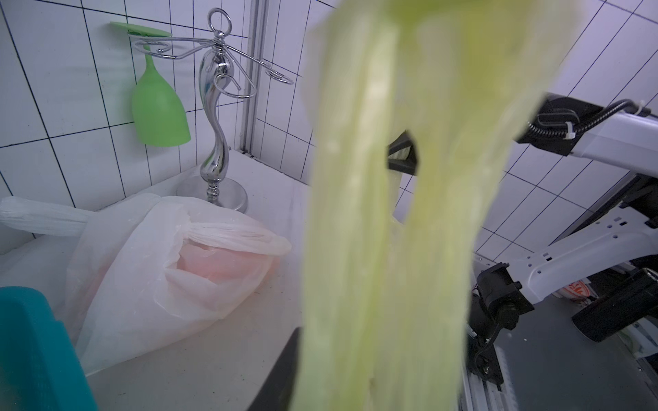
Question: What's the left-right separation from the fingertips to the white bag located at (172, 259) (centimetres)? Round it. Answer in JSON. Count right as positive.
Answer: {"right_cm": -21}

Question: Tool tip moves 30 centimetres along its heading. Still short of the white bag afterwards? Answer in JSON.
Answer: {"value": false}

